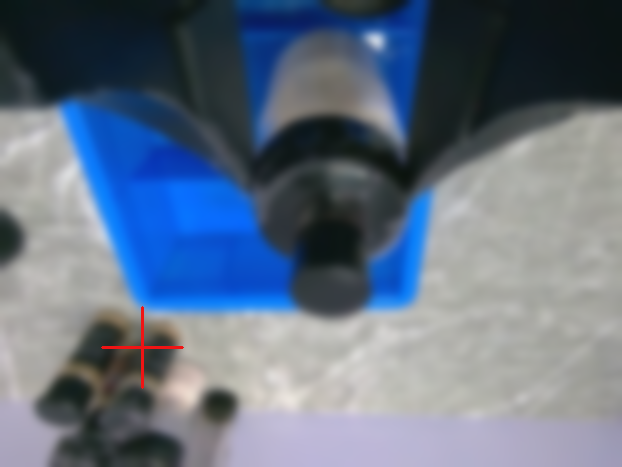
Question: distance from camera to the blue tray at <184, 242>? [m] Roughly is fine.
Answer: around 0.32 m

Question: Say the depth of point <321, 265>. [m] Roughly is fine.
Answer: around 0.10 m

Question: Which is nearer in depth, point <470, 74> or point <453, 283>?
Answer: point <470, 74>

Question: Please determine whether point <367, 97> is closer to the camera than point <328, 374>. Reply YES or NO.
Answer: YES

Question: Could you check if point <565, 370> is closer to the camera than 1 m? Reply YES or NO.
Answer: YES

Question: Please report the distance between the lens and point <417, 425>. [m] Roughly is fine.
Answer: around 0.48 m

